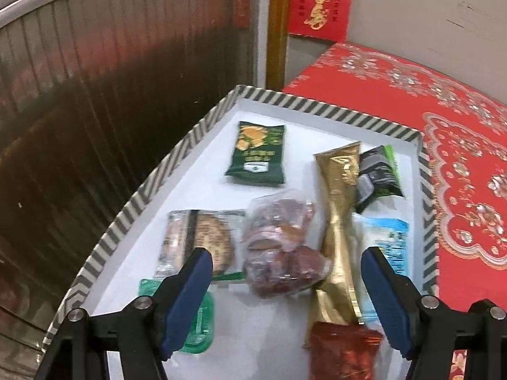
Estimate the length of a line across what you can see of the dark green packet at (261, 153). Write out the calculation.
Actual span ≈ 4.7 cm
Edges: (233, 151), (281, 156)
Span in pixels = √((281 − 233)² + (156 − 151)²) = 48 px
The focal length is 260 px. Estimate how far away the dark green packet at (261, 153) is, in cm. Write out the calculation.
Distance = focal length × actual span ÷ span in pixels = 260 × 4.7 ÷ 48 = 25.5 cm
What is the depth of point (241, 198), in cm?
21.8
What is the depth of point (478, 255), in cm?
19.4
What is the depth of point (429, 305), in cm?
6.9
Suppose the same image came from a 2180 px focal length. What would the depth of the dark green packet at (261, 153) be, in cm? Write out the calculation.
Distance = focal length × actual span ÷ span in pixels = 2180 × 4.7 ÷ 48 = 213.5 cm
